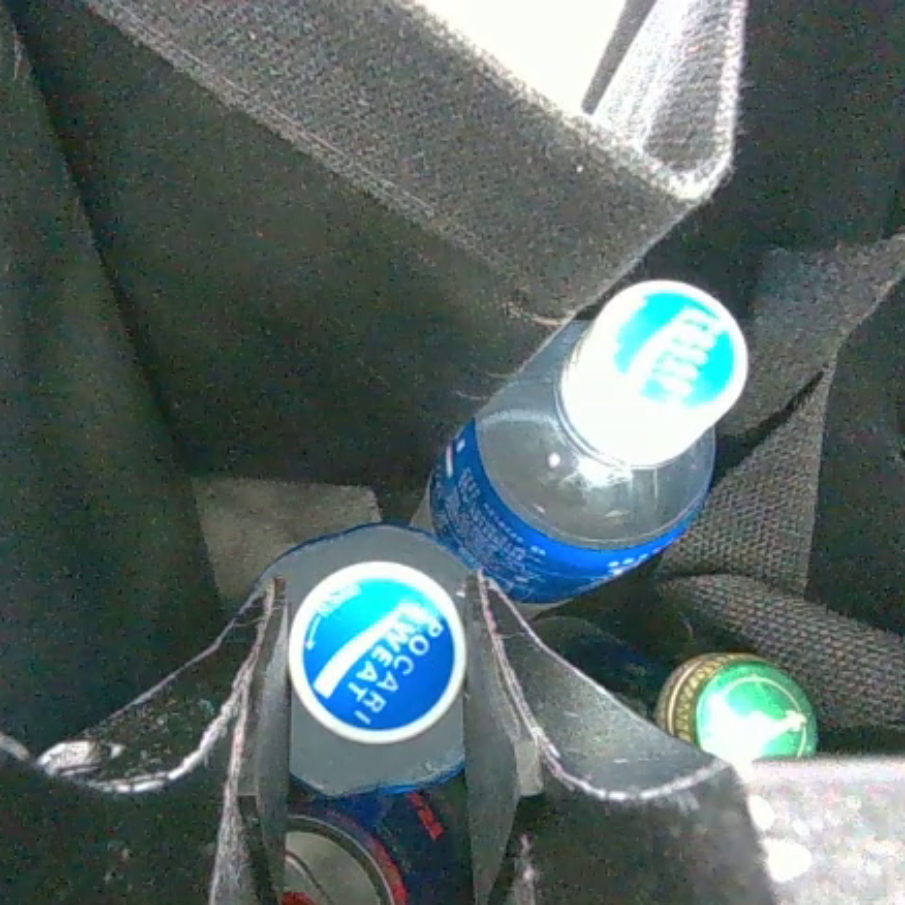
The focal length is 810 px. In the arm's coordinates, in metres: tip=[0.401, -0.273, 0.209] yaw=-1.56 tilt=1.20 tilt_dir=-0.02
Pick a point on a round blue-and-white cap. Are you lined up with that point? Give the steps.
Round blue-and-white cap: pixel (375, 653)
Where the gripper would land, going straight down: (384, 600)
Offset right in the picture ≈ -0.003 m
Offset up in the picture ≈ -0.012 m
Picture right, in the arm's axes = (cos(yaw), sin(yaw)) = (cos(-1.56), sin(-1.56)) = (0.011, -1.000)
Picture up, in the arm's axes = (-sin(yaw), cos(yaw)) = (1.000, 0.011)
Move = offset right × picture right + offset up × picture up = -0.003 × (0.011, -1.000) + (-0.012) × (1.000, 0.011) = (-0.012, 0.003) m
New position = tip + move = (0.401, -0.273) + (-0.012, 0.003) = (0.389, -0.270) m
Distance to move = √((-0.012)² + 0.003²) = 0.012 m
Lined up (within 0.02 m)? 0.012 < 0.02, so yes
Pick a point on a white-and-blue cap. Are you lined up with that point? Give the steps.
White-and-blue cap: pixel (662, 368)
Where the gripper would land, going straight down: (384, 600)
Offset right in the picture ≈ 0.048 m
Offset up in the picture ≈ 0.038 m
Picture right, in the arm's axes = (cos(yaw), sin(yaw)) = (cos(-1.56), sin(-1.56)) = (0.011, -1.000)
Picture up, in the arm's axes = (-sin(yaw), cos(yaw)) = (1.000, 0.011)
Move = offset right × picture right + offset up × picture up = 0.048 × (0.011, -1.000) + 0.038 × (1.000, 0.011) = (0.039, -0.048) m
New position = tip + move = (0.401, -0.273) + (0.039, -0.048) = (0.440, -0.321) m
Distance to move = √(0.039² + (-0.048)²) = 0.062 m
Lined up (within 0.02 m)? 0.062 ≥ 0.02, so no
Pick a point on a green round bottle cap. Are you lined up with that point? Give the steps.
Green round bottle cap: pixel (738, 709)
Where the gripper would land, going straight down: (384, 600)
Offset right in the picture ≈ 0.068 m
Offset up in the picture ≈ -0.020 m
Picture right, in the arm's axes = (cos(yaw), sin(yaw)) = (cos(-1.56), sin(-1.56)) = (0.011, -1.000)
Picture up, in the arm's axes = (-sin(yaw), cos(yaw)) = (1.000, 0.011)
Move = offset right × picture right + offset up × picture up = 0.068 × (0.011, -1.000) + (-0.020) × (1.000, 0.011) = (-0.019, -0.068) m
New position = tip + move = (0.401, -0.273) + (-0.019, -0.068) = (0.382, -0.341) m
Distance to move = √((-0.019)² + (-0.068)²) = 0.071 m
Lined up (within 0.02 m)? 0.071 ≥ 0.02, so no
